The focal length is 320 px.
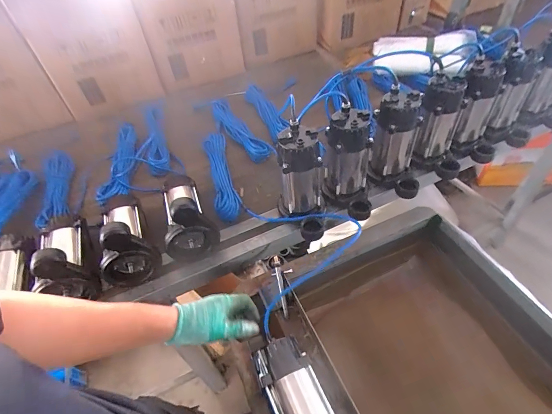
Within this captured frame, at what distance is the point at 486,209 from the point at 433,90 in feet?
3.39

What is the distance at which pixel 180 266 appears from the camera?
28.90 inches

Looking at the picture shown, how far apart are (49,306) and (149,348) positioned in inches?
32.14

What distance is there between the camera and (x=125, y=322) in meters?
0.42

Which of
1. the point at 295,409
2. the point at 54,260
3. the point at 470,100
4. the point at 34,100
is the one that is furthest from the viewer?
the point at 34,100

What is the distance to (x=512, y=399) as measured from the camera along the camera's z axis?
629 mm

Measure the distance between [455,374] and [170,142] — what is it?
1208 mm

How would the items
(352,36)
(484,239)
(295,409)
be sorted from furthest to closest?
(484,239)
(352,36)
(295,409)

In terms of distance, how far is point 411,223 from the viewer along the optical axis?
0.77 m

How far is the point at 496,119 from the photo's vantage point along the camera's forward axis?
878 millimetres

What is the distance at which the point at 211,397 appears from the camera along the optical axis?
1.25m

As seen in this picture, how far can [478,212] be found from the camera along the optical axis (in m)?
1.52

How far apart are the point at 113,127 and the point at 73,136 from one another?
0.17 m

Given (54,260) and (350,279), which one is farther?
(350,279)

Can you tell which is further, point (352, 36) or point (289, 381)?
point (352, 36)

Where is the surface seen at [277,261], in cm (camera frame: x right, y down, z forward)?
(0.3, 11.3, 64.9)

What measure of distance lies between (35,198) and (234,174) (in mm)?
567

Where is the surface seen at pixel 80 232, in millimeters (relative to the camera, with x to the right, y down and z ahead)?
(-483, 63, 777)

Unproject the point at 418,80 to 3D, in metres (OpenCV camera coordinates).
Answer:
(0.513, -0.455, 1.134)

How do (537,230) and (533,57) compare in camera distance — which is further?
(537,230)

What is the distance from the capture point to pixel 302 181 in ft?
2.31

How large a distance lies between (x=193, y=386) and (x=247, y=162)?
0.91m

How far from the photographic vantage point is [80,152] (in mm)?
1193
